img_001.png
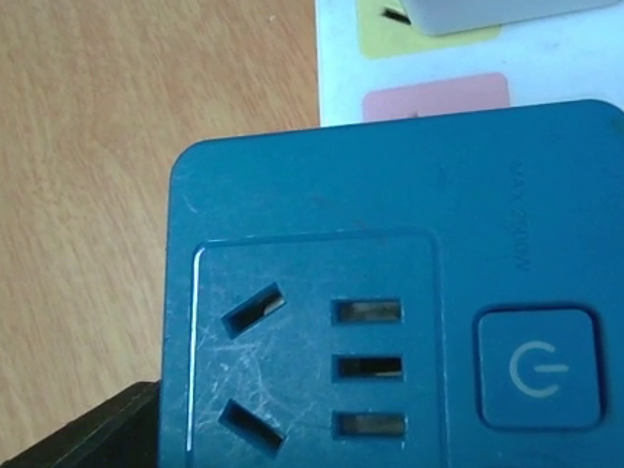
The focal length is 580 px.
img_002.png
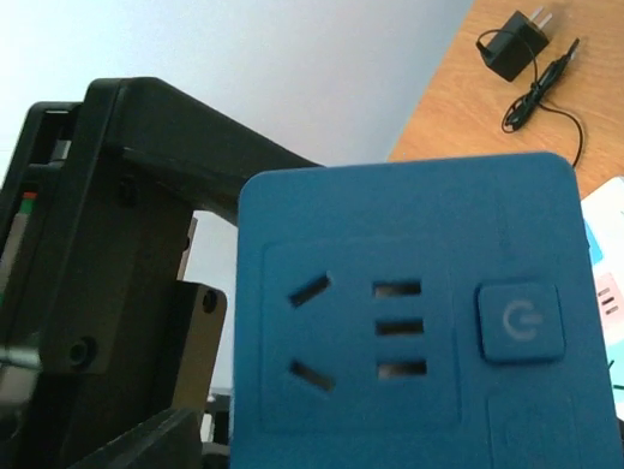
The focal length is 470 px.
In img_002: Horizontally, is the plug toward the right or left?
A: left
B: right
B
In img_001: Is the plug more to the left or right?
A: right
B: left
A
